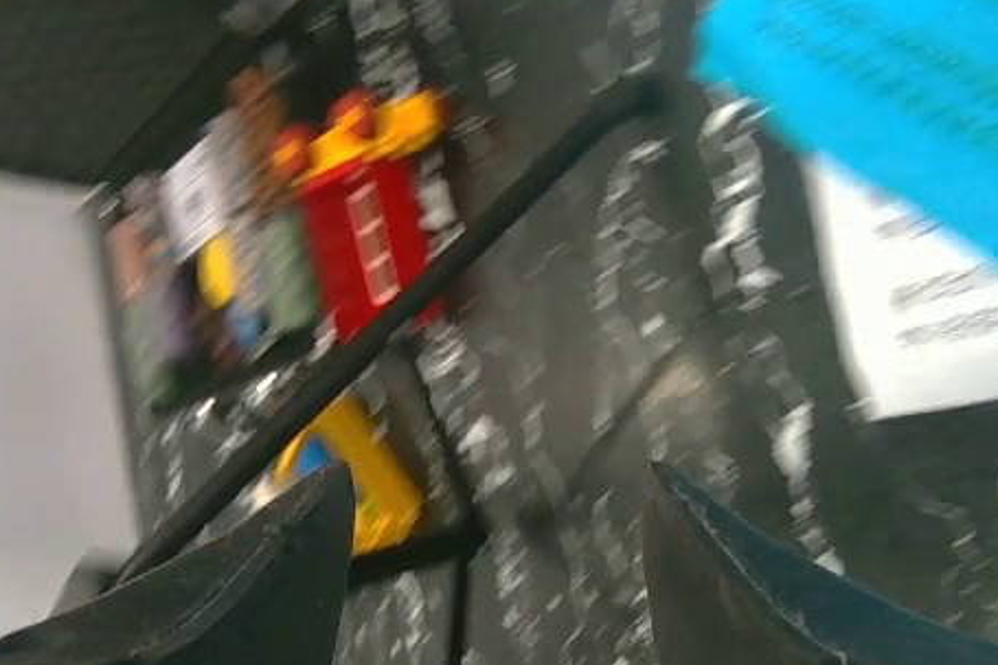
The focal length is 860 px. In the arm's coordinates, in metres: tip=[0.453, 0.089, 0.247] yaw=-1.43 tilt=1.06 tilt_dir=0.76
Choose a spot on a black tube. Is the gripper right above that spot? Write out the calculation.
Black tube: pixel (630, 97)
Where the gripper would land: (955, 393)
Gap right in the image ≈ -0.142 m
Gap up in the image ≈ 0.126 m
Image right, in the arm's axes = (cos(yaw), sin(yaw)) = (cos(-1.43), sin(-1.43)) = (0.140, -0.990)
Image up, in the arm's axes = (-sin(yaw), cos(yaw)) = (0.990, 0.140)
Move = gap right × image right + gap up × image up = -0.142 × (0.140, -0.990) + 0.126 × (0.990, 0.140) = (0.105, 0.158) m
Target = tip + move = (0.453, 0.089) + (0.105, 0.158) = (0.558, 0.247) m
Length of the move = √(0.105² + 0.158²) = 0.190 m
Lined up (within 0.02 m)? 0.190 ≥ 0.02, so no
